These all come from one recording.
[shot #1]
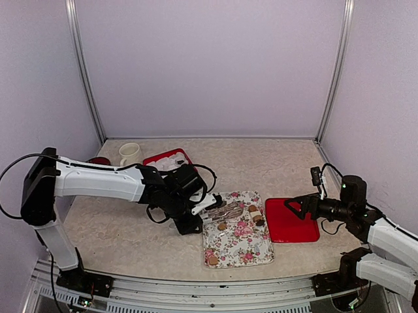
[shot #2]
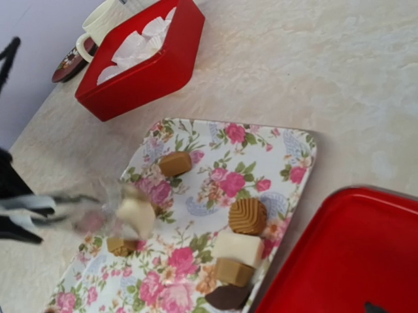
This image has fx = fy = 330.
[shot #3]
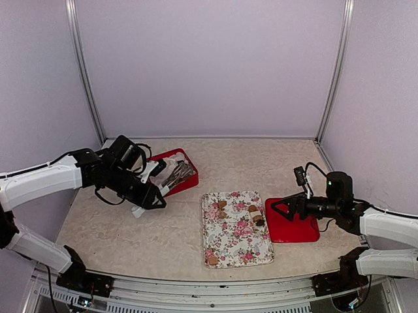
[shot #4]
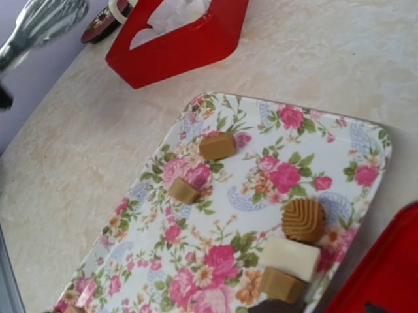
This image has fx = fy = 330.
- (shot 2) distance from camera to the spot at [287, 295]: 210 millimeters
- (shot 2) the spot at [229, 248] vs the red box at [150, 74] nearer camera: The spot at [229, 248]
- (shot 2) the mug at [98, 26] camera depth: 598 millimeters
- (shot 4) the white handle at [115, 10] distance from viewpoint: 588 millimeters
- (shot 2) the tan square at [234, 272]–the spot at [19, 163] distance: 600 millimeters
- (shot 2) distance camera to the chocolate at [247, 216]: 241 millimeters
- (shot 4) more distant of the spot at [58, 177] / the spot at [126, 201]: The spot at [58, 177]
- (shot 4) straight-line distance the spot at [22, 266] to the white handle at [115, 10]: 469 millimeters
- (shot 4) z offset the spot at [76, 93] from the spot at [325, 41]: 312 millimeters
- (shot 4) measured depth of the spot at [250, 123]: 300 millimeters
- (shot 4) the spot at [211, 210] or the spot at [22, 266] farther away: The spot at [22, 266]
